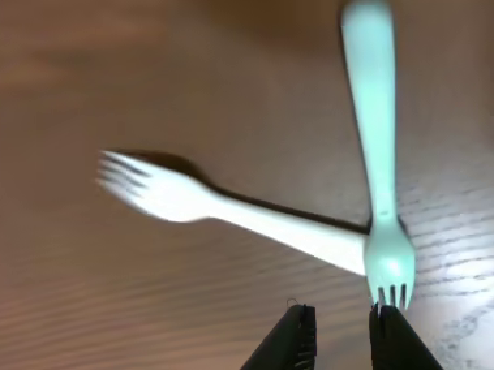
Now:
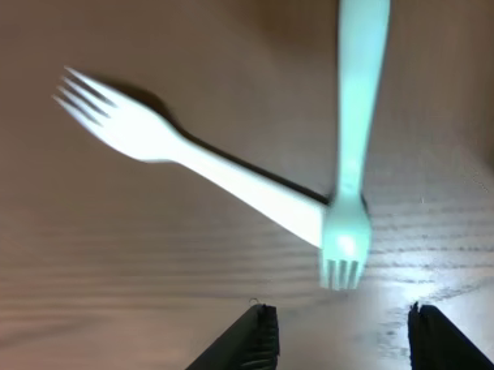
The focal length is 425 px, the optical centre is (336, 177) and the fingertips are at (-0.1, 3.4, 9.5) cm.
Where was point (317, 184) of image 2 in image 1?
[353, 215]
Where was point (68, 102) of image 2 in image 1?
[107, 180]
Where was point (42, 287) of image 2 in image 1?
[113, 350]
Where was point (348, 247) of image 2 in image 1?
[394, 270]
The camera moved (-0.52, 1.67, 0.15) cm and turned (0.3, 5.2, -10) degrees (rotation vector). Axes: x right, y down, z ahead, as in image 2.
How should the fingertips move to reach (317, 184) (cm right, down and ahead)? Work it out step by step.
In image 1: (353, 215)
Lens distortion: small
Corrected for the turn = (353, 215) rotated by (-0.3, -5.2, 10) degrees = (308, 216)
Shift in y = 216 − 184 = 32 px
Pixels from centre = 216 − 177 = 39 px
Depth = (focal length × move down − pixels from centre × move ahead) ÷ shift = (425 × 1.67 − 39 × 0.15) ÷ 32 = (709.75 − 5.85) ÷ 32 = 703.9 ÷ 32 = 22.0 cm
Right of the camera = (x − centre x) × depth ÷ focal length = (317 − 336) × 22.0 ÷ 425 = -1.0 cm
Down from the camera = (y − centre y) × depth ÷ focal length = (184 − 177) × 22.0 ÷ 425 = 0.4 cm
Offset = (right, down, depth) − fingertips = (-1.0, 0.4, 22.0) − (-0.1, 3.4, 9.5) = (-0.9, -3.0, 12.5) cm
Is that point where the fingertips would close? no
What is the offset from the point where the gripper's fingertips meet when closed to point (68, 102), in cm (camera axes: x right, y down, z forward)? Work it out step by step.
In image 1: (107, 180)
Lens distortion: small
Corrected for the turn = (107, 180) rotated by (-0.3, -5.2, 10) degrees = (58, 137)
Shift in y = 137 − 102 = 35 px
Pixels from centre = 137 − 177 = -40 px
Depth = (focal length × move down − pixels from centre × move ahead) ÷ shift = (425 × 1.67 − (-40) × 0.15) ÷ 35 = (709.75 − (-6)) ÷ 35 = 715.75 ÷ 35 = 20.4 cm
Right of the camera ≈ -13.0 cm
Down from the camera ≈ -3.7 cm
Offset = (right, down, depth) − fingertips = (-13.0, -3.7, 20.4) − (-0.1, 3.4, 9.5) = (-12.9, -7.1, 10.9) cm
Is that point where the fingertips would close? no
